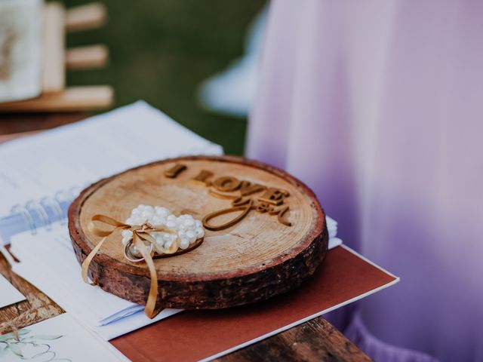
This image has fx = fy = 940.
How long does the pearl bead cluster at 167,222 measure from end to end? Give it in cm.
5.7 cm
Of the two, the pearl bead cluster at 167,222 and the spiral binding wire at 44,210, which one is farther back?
the spiral binding wire
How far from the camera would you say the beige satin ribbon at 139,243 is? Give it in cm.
64.9 cm
